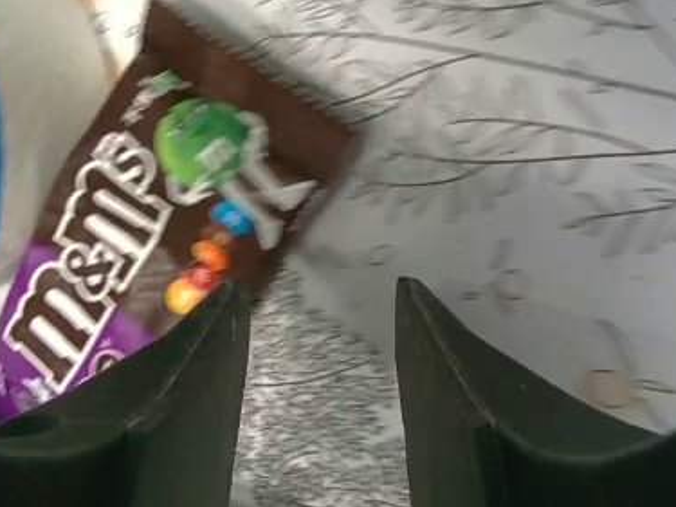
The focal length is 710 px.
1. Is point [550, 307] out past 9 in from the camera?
no
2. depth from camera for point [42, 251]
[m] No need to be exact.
~0.18 m
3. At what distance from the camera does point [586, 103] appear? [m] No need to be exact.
~0.13 m
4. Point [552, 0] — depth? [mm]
~125 mm
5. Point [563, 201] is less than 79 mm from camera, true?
no
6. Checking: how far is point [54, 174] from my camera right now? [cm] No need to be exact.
~18 cm
